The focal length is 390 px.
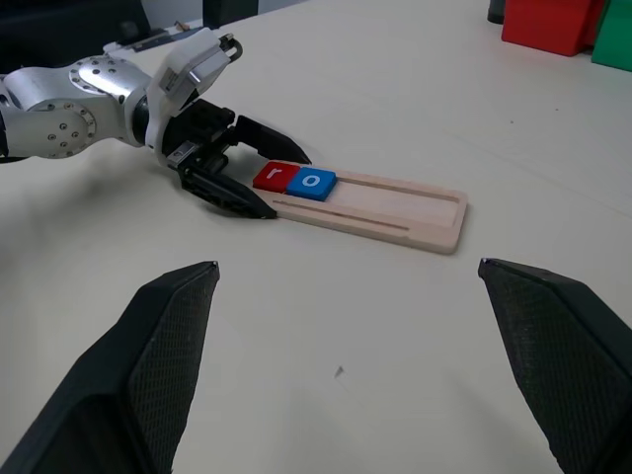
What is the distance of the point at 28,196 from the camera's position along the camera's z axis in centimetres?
36.4

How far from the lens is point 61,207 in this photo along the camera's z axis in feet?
1.133

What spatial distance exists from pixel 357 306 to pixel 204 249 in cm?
12.4

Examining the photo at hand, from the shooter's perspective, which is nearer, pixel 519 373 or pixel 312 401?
pixel 519 373

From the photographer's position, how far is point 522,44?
50.1 cm

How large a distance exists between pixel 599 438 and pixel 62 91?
1.194 ft

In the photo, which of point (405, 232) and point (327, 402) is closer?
point (327, 402)

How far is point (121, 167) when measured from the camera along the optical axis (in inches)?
15.09

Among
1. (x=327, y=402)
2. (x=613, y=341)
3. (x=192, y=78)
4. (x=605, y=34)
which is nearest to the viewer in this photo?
(x=613, y=341)

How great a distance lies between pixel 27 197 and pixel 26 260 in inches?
3.81

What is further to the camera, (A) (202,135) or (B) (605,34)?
(B) (605,34)

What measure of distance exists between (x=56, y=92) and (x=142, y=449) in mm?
320

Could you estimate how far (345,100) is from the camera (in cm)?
44.0

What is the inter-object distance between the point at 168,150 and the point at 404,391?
249mm

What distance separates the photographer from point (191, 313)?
0.266 ft

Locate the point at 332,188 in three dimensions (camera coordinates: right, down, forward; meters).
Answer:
(0.017, -0.040, 0.317)

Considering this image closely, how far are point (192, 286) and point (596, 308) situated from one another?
78mm

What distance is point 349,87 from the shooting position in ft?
1.520

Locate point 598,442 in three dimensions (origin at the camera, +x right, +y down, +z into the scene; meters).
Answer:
(0.046, 0.033, 0.061)

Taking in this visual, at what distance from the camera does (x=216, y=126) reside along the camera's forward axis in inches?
12.76

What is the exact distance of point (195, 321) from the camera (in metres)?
0.084

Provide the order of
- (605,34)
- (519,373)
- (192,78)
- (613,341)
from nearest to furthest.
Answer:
1. (613,341)
2. (519,373)
3. (192,78)
4. (605,34)

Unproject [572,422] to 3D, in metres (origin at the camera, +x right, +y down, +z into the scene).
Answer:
(0.046, 0.033, 0.067)
